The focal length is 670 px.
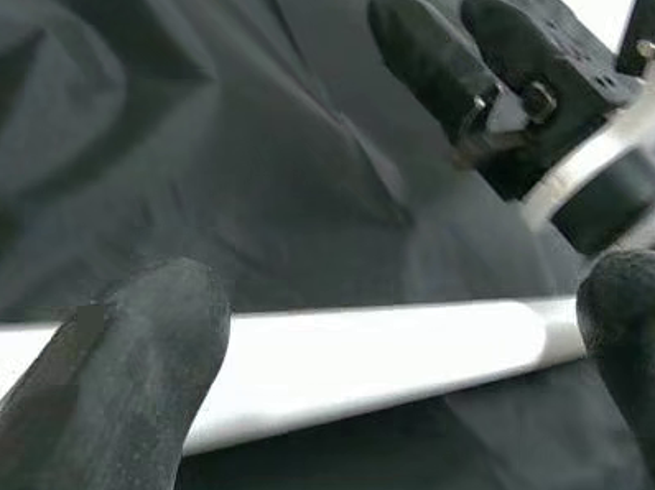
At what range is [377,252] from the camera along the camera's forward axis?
282 millimetres

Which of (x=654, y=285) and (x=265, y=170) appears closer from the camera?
(x=654, y=285)

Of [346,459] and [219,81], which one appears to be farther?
[219,81]

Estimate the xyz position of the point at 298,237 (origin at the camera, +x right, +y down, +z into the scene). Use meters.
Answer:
(-0.011, -0.003, 0.264)

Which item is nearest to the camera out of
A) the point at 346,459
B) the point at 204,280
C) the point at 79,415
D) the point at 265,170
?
the point at 79,415

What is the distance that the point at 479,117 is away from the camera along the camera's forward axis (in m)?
0.267

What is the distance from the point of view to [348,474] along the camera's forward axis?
0.676 ft

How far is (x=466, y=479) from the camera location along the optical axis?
0.738ft

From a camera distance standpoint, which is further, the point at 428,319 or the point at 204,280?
the point at 428,319

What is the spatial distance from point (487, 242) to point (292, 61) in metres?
0.146

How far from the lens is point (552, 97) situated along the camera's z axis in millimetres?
256

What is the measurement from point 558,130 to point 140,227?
6.28 inches

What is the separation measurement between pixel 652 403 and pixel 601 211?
0.184 metres

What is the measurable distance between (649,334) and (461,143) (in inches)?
7.95

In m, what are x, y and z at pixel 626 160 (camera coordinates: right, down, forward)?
(0.111, -0.031, 0.245)

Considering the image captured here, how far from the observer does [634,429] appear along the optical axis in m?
0.085

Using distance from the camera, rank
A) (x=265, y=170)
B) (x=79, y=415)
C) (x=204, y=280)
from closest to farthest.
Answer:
(x=79, y=415), (x=204, y=280), (x=265, y=170)

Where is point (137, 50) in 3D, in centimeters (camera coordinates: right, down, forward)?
(-8.5, -8.7, 30.3)

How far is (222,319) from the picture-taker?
0.100m

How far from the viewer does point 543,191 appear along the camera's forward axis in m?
0.259

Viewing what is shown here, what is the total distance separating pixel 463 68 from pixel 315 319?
124 mm

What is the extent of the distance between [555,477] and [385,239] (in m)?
0.116

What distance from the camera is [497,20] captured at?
0.893 ft
